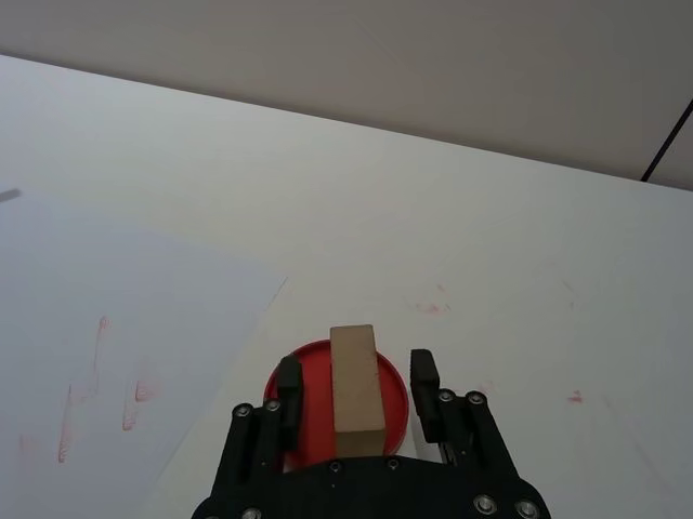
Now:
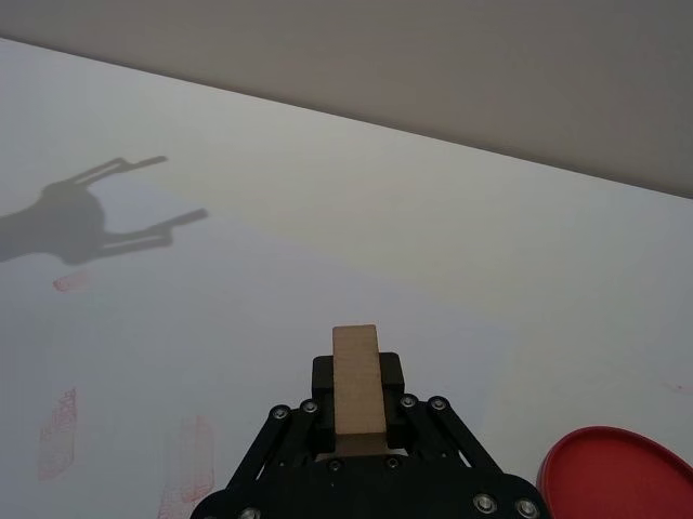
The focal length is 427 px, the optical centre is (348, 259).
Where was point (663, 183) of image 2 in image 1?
[462, 135]
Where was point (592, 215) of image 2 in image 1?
[393, 168]
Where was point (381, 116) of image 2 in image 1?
[219, 89]
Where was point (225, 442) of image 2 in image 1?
[19, 391]
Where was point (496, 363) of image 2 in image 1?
[276, 300]
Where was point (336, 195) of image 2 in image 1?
[159, 167]
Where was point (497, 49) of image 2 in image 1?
[303, 20]
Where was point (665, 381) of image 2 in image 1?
[417, 299]
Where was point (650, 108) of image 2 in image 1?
[437, 70]
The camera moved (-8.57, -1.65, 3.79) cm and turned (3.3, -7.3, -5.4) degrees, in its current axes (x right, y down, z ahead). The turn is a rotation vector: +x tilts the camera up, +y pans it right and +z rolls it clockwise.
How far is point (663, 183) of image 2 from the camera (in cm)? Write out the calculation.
Match in image 1: (462, 135)
Lens distortion: small
Without the rotation = (462, 135) rotated by (-3.3, 7.3, 5.4) degrees = (531, 170)
Shift in x = 531 - 663 = -132 px
Pixels from centre = 531 - 348 = 183 px
Depth = (focal length * move right - pixels from centre * move ahead) / shift = (427 * (-8.57) - 183 * 3.79) / (-132) = (-3659.39 - 693.57) / (-132) = -4352.96 / (-132) = 33.0 cm
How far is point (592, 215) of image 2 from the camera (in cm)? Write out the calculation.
Match in image 1: (393, 168)
Lens distortion: small
Without the rotation = (393, 168) rotated by (-3.3, 7.3, 5.4) degrees = (456, 199)
Shift in x = 456 - 592 = -136 px
Pixels from centre = 456 - 348 = 108 px
Depth = (focal length * move right - pixels from centre * move ahead) / shift = (427 * (-8.57) - 108 * 3.79) / (-136) = (-3659.39 - 409.32) / (-136) = -4068.71 / (-136) = 29.9 cm
